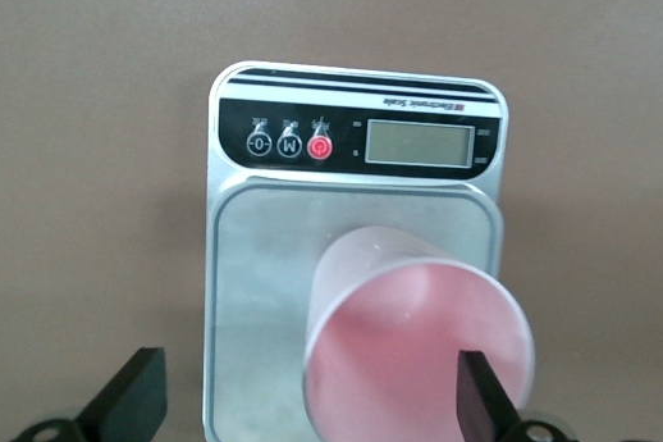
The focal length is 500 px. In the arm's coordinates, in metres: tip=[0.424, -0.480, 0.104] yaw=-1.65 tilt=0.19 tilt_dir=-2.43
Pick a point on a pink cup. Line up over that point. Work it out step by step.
Pink cup: pixel (397, 305)
Going straight down, the gripper lands at: (313, 354)
Gap right in the image: about 0.046 m
Gap up in the image: about -0.023 m, after correcting for the viewing angle (in raw pixels, the point is above the landing spot)
Image right, in the arm's axes = (cos(yaw), sin(yaw)) = (cos(-1.65), sin(-1.65)) = (-0.079, -0.997)
Image up, in the arm's axes = (-sin(yaw), cos(yaw)) = (0.997, -0.079)
Move = gap right * image right + gap up * image up = 0.046 * (-0.079, -0.997) + (-0.023) * (0.997, -0.079) = (-0.027, -0.044) m
Target = tip + move = (0.424, -0.480) + (-0.027, -0.044) = (0.397, -0.524) m
Length of the move = sqrt((-0.027)^2 + (-0.044)^2) = 0.052 m
Lined up before the move (within 0.02 m)? 0.052 >= 0.02, so no
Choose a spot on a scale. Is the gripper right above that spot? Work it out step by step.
Scale: pixel (323, 154)
Going straight down, the gripper lands at: (313, 354)
Gap right in the image: about 0.013 m
Gap up in the image: about 0.052 m
Image right, in the arm's axes = (cos(yaw), sin(yaw)) = (cos(-1.65), sin(-1.65)) = (-0.079, -0.997)
Image up, in the arm's axes = (-sin(yaw), cos(yaw)) = (0.997, -0.079)
Move = gap right * image right + gap up * image up = 0.013 * (-0.079, -0.997) + 0.052 * (0.997, -0.079) = (0.051, -0.017) m
Target = tip + move = (0.424, -0.480) + (0.051, -0.017) = (0.475, -0.497) m
Length of the move = sqrt(0.051^2 + (-0.017)^2) = 0.054 m
Lined up (within 0.02 m)? 0.054 >= 0.02, so no
